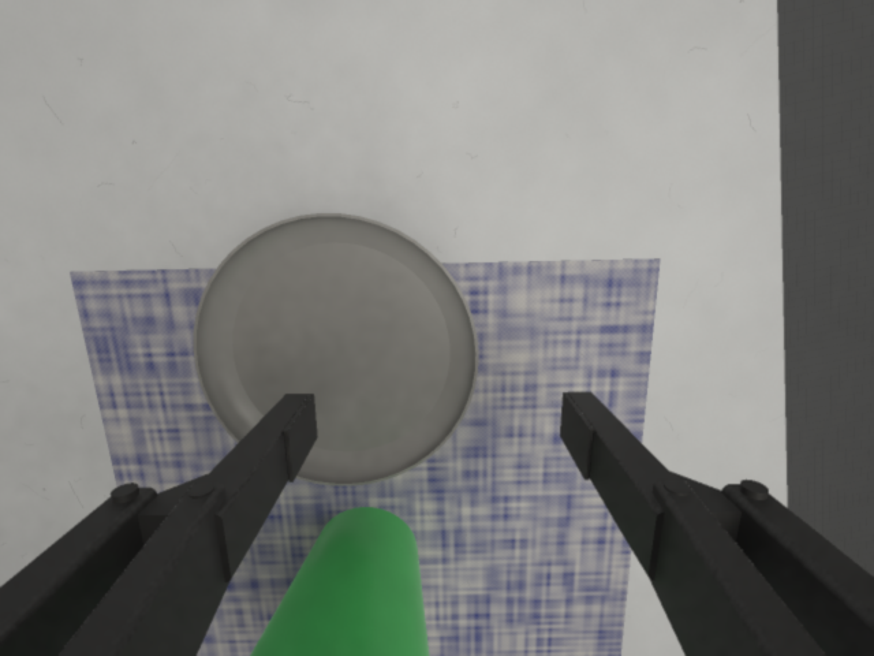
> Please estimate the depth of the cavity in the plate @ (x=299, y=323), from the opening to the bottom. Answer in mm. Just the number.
11
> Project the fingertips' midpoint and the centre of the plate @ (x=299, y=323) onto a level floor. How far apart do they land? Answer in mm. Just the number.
49
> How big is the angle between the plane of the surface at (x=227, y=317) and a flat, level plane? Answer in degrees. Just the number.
23
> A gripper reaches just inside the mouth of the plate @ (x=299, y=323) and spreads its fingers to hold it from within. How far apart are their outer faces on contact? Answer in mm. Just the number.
135
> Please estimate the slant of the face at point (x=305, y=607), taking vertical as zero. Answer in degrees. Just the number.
8
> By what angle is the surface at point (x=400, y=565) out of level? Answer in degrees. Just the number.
83
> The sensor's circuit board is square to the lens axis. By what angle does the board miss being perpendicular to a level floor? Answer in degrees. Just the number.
76
